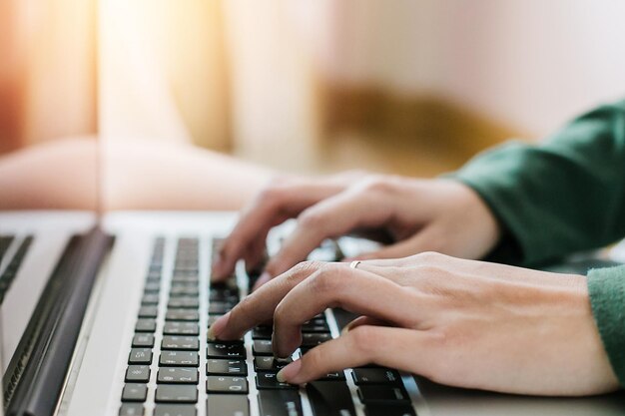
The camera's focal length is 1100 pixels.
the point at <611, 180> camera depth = 0.60m.
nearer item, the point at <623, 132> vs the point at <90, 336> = The point at <90, 336>.
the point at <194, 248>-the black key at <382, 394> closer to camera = The black key at <382, 394>.
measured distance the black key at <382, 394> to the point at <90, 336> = 0.14m.
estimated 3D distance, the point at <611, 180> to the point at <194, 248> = 0.23m.
